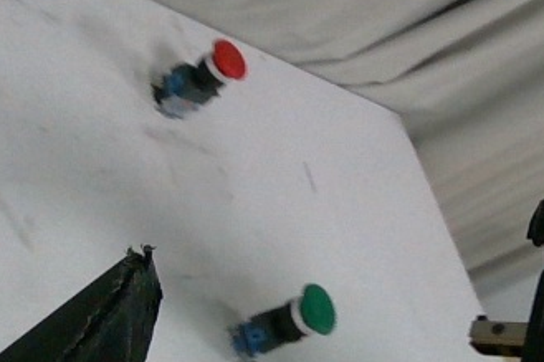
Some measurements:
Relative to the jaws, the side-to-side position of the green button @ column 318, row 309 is four centimetres to the left.
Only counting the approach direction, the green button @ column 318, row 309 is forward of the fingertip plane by twenty-seven centimetres.
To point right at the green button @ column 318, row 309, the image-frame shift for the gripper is down.
